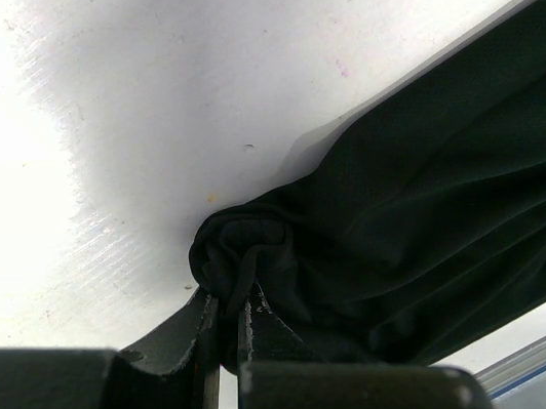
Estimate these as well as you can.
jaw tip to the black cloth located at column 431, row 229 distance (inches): 3.4
